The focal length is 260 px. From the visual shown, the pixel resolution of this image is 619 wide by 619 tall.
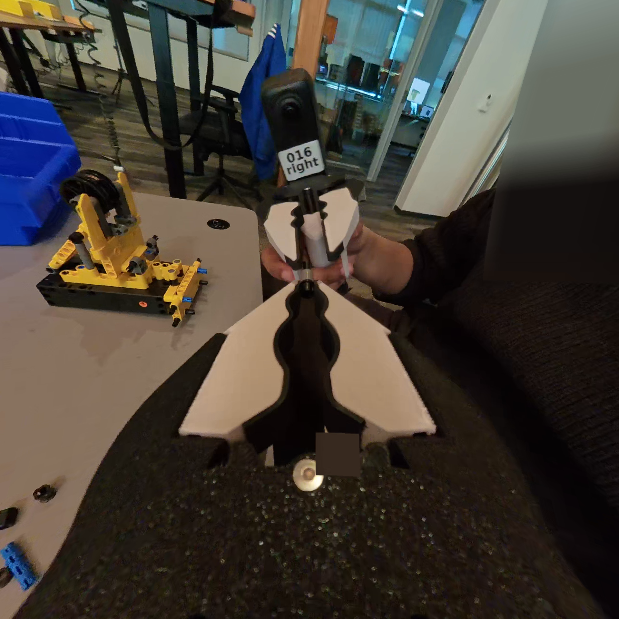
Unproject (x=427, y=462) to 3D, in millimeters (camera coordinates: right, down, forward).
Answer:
(26, 34, 58)

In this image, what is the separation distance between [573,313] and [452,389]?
0.728 ft

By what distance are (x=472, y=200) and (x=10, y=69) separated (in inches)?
167.12

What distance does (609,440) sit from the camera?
0.174 m

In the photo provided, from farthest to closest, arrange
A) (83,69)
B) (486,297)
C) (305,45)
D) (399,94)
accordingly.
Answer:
1. (83,69)
2. (399,94)
3. (305,45)
4. (486,297)

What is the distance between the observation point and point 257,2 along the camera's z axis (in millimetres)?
4688

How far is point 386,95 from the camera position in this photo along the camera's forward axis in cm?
437.4

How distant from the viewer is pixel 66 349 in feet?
0.711

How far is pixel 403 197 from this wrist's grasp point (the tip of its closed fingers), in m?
3.075

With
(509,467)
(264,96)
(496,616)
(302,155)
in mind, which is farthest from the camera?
(302,155)

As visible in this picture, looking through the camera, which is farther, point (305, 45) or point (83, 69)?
point (83, 69)

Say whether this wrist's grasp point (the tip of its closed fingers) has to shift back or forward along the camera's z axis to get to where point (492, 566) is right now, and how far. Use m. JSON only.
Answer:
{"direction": "back", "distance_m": 0.112}

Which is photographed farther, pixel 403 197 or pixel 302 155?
pixel 403 197

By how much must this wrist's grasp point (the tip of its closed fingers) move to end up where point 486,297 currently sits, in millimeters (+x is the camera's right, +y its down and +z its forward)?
(192, 2, 129)

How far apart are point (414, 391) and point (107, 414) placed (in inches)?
8.58

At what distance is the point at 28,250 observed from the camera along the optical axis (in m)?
0.287

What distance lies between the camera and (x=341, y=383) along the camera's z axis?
0.251 feet

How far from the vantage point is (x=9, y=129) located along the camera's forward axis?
13.87 inches

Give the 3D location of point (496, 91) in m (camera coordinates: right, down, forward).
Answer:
(1.571, -1.833, 2.180)

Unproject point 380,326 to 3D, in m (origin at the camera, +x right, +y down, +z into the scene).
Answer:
(0.027, 0.006, 0.099)

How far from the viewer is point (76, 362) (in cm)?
21.1

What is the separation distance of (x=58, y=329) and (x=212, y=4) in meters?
1.437

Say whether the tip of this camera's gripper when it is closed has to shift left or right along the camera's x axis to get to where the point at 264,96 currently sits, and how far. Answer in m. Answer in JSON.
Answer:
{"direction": "left", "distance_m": 0.036}

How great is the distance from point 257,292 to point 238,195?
192.3cm

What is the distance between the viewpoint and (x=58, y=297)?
23.6 centimetres

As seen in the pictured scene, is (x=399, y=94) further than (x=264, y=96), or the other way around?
(x=399, y=94)

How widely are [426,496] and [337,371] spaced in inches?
1.49
